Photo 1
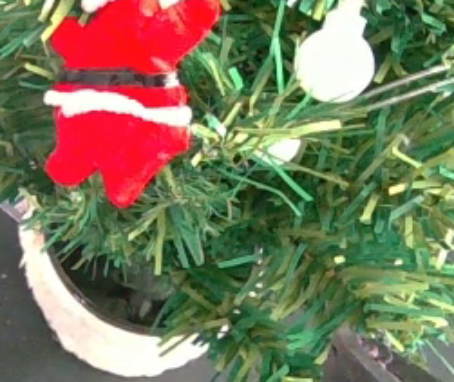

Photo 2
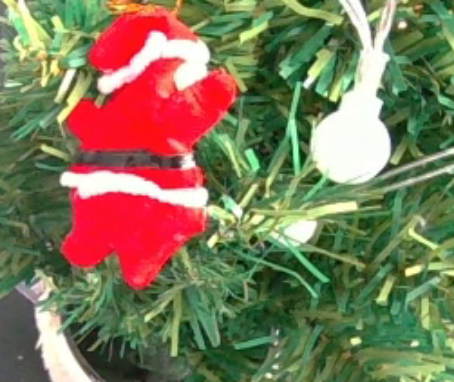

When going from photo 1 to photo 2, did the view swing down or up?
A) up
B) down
A
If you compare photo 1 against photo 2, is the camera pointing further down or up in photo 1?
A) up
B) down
B
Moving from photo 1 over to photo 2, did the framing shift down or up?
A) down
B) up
B
